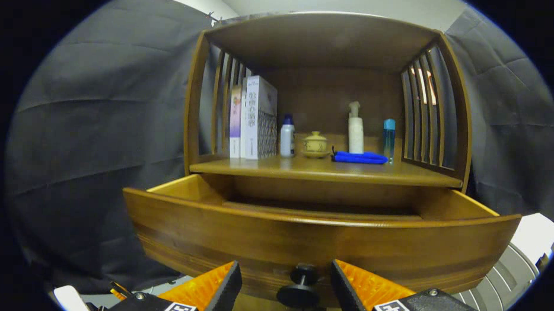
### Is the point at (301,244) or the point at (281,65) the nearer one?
point at (301,244)

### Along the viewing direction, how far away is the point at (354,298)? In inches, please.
2.7

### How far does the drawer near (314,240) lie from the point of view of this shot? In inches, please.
5.9

